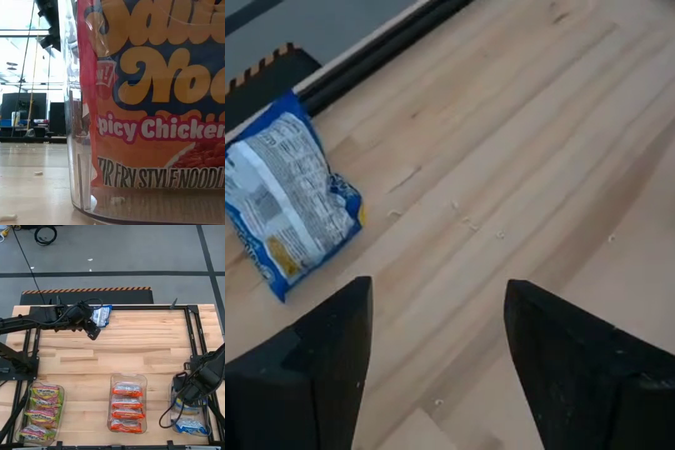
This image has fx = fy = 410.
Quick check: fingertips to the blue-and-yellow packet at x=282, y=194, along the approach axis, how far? 8.0 inches
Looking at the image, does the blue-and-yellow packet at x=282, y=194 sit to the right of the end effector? no
